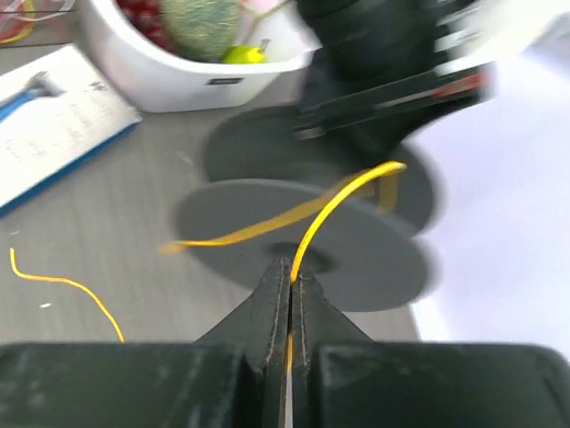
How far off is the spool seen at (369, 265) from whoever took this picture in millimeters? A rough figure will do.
around 291 mm
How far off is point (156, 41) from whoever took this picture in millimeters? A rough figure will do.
around 479 mm
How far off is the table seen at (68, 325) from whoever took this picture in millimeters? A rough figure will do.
around 442 mm
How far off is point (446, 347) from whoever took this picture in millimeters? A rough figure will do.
around 34 mm
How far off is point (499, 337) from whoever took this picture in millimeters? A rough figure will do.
around 618 mm
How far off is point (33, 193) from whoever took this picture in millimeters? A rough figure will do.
around 452 mm
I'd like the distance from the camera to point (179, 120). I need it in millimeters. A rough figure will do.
around 581 mm
